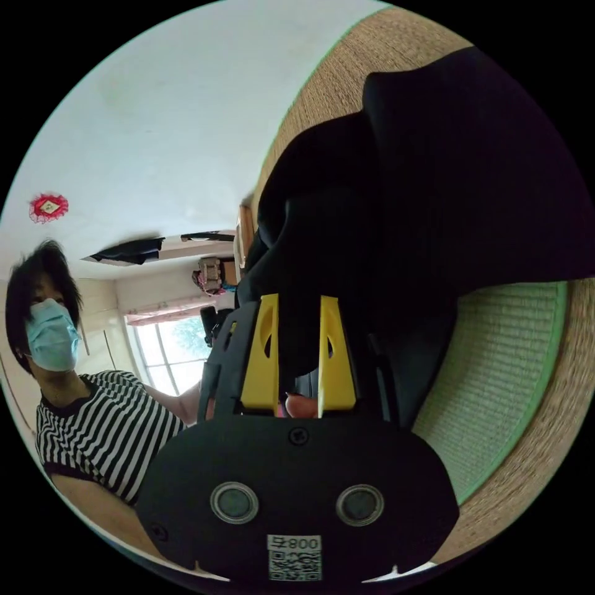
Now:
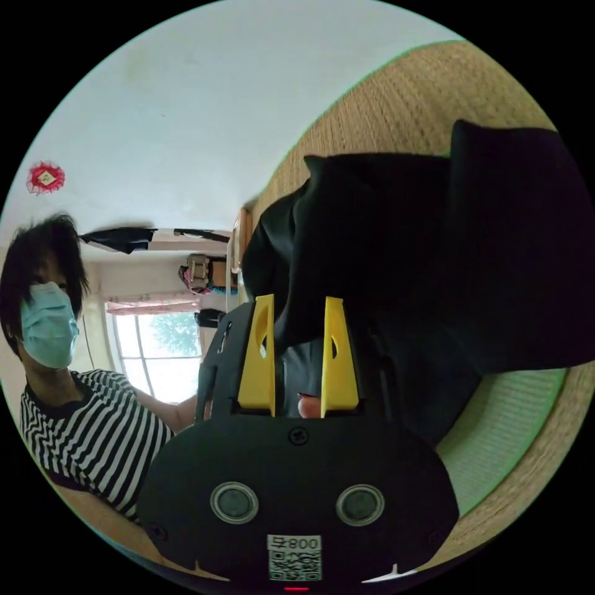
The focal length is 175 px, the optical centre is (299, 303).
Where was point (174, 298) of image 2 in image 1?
[191, 302]
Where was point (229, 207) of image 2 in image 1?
[228, 206]
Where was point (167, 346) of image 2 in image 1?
[191, 351]
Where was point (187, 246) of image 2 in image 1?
[197, 251]
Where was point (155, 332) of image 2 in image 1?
[178, 339]
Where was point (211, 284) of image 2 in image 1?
[224, 284]
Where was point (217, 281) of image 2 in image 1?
[230, 280]
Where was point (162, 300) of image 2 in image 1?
[180, 306]
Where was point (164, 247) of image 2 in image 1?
[175, 254]
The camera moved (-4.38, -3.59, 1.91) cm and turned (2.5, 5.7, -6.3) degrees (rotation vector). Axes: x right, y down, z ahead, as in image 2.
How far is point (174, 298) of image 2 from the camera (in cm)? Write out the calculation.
Same point in image 1: (191, 302)
Lens distortion: too large to triangulate
Estimated depth ≈ 254.4 cm
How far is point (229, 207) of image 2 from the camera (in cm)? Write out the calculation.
Same point in image 1: (228, 206)
Lens distortion: too large to triangulate
Estimated depth ≈ 76.7 cm
